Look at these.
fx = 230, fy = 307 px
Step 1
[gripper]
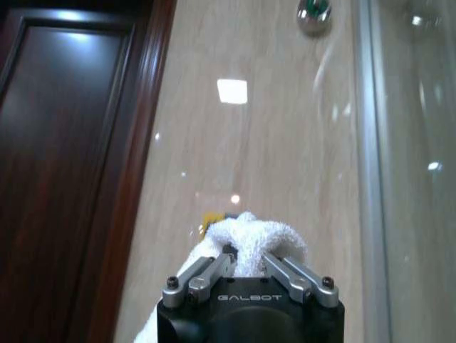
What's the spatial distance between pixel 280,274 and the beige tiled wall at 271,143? 26.5 cm
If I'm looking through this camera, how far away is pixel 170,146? 40.6 cm
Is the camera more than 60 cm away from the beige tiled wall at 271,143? no
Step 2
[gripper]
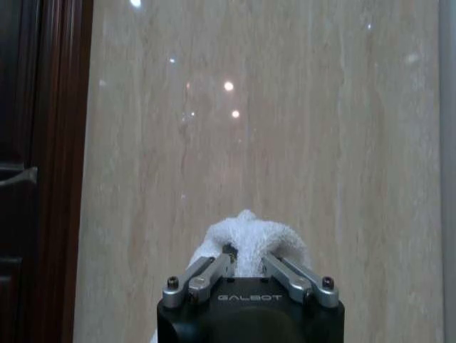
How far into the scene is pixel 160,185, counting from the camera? 32.5 cm
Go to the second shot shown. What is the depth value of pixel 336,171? 29.2 cm
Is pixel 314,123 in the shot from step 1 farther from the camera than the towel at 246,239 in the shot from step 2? yes
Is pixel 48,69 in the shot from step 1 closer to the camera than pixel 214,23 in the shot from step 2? no
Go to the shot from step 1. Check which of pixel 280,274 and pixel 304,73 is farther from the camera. pixel 304,73
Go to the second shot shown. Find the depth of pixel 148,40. 34.5 cm
